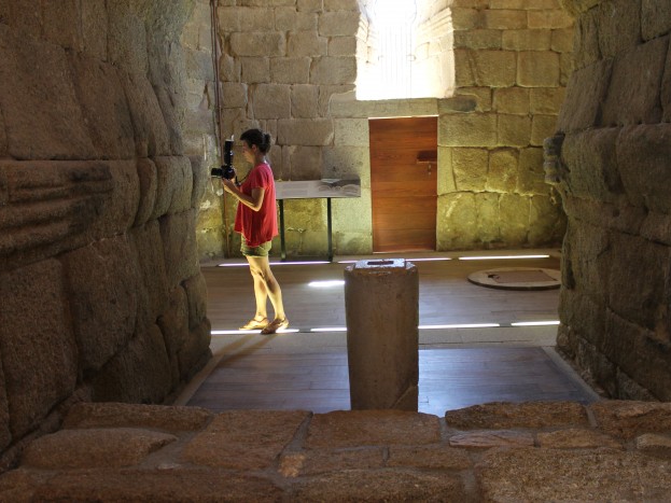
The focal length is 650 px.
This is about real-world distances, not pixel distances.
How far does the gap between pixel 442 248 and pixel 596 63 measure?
471cm

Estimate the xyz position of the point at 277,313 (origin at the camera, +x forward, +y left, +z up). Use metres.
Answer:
(4.74, 0.43, -0.46)

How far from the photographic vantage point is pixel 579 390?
342 centimetres

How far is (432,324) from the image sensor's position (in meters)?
4.77

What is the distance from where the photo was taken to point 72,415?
2.08m

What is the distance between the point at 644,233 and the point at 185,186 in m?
2.36

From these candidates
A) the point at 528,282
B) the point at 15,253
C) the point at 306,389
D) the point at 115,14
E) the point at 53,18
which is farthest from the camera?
the point at 528,282

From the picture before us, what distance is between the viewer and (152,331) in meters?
3.12

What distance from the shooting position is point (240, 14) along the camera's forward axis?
770cm

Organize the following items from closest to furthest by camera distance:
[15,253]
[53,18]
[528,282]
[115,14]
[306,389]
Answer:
[15,253] → [53,18] → [115,14] → [306,389] → [528,282]

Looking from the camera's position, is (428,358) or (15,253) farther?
(428,358)

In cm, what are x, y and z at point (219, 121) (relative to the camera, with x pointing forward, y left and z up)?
(791, 142, 159)

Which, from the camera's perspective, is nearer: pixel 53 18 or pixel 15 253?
pixel 15 253

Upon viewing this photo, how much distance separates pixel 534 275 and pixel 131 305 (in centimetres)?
450

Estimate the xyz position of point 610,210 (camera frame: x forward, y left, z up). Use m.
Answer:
(3.33, -1.42, 0.21)

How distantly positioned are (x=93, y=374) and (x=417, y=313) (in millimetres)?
1261

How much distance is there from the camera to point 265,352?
167 inches

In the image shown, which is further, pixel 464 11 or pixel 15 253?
pixel 464 11

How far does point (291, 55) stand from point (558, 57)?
321cm

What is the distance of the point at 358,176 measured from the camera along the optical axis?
797 centimetres

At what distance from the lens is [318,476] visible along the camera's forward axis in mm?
1597

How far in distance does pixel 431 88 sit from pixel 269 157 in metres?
2.27

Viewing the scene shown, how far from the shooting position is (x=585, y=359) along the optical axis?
3.64 meters
